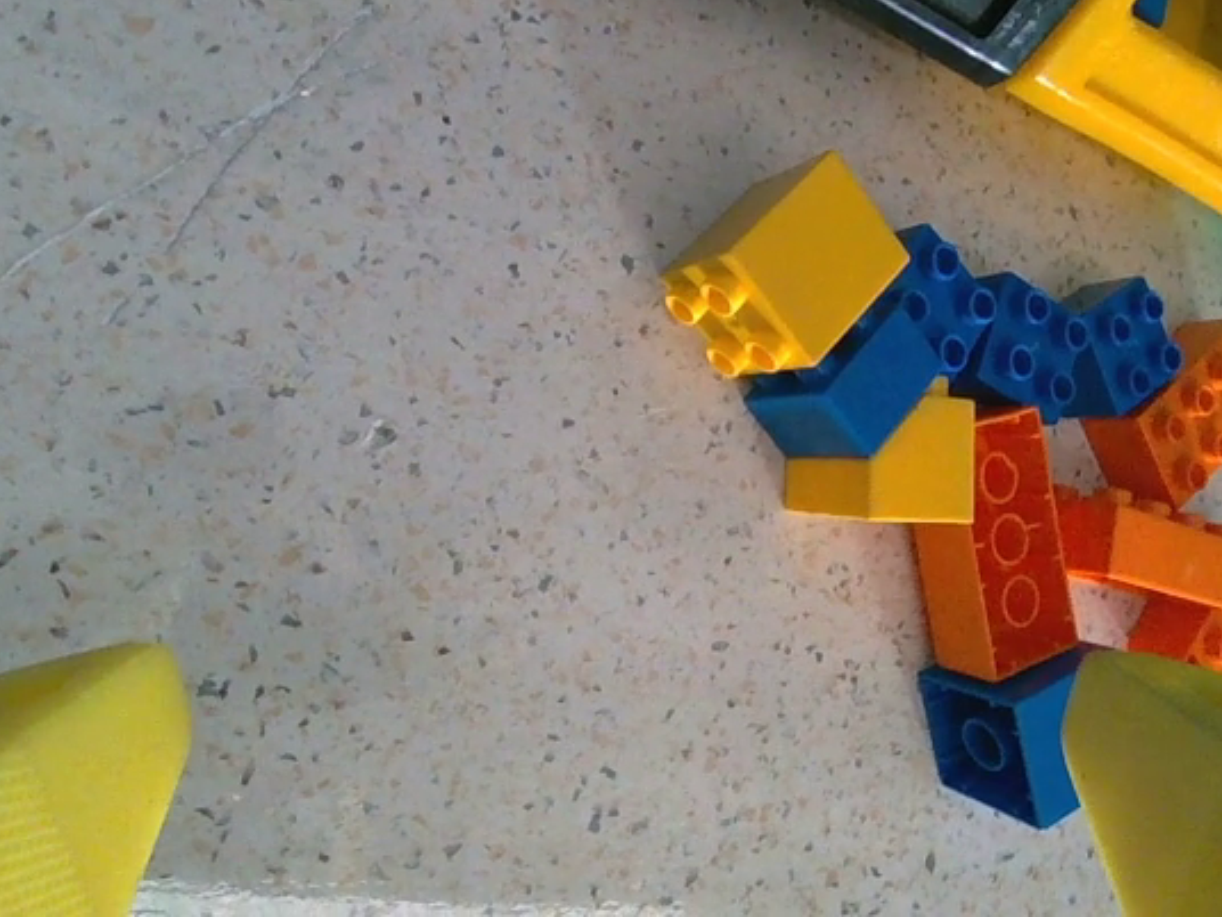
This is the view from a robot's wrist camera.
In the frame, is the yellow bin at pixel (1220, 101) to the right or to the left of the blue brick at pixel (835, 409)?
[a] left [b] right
b
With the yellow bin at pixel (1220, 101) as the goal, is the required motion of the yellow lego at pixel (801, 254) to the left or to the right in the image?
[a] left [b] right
b
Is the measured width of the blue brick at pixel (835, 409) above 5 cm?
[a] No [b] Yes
a
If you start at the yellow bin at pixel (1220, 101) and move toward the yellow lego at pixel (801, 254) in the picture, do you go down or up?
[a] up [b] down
b
